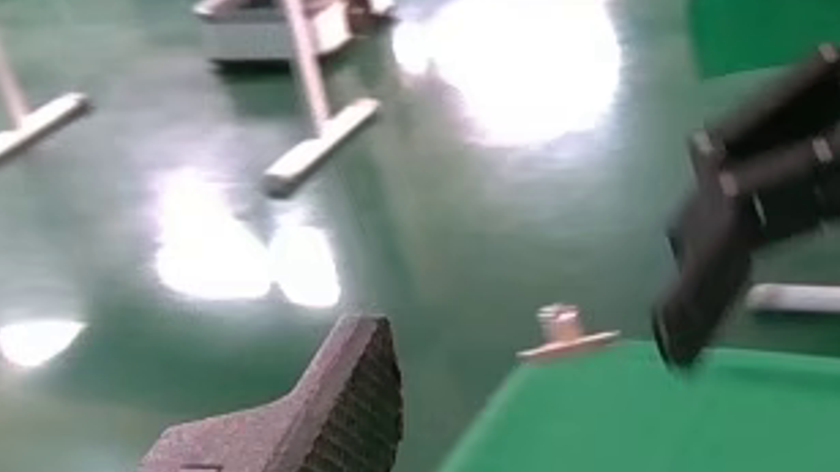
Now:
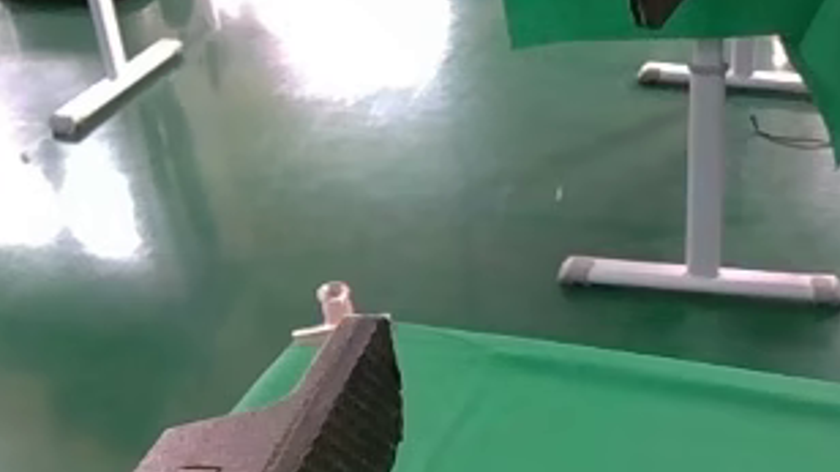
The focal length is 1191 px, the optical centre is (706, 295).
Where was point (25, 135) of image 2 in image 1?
[237, 195]
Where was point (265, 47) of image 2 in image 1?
[451, 101]
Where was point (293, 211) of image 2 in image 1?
[487, 254]
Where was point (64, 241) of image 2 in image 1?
[274, 293]
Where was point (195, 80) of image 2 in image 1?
[388, 136]
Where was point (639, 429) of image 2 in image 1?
out of view
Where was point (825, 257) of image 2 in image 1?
out of view
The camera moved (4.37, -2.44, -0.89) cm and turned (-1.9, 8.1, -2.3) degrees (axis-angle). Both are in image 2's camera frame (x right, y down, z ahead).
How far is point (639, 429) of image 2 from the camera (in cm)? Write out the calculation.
Match in image 1: out of view, so can't triangulate
Estimated depth ≈ 85.8 cm
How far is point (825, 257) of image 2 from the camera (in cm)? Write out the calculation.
Match in image 1: out of view, so can't triangulate
Estimated depth ≈ 239.4 cm
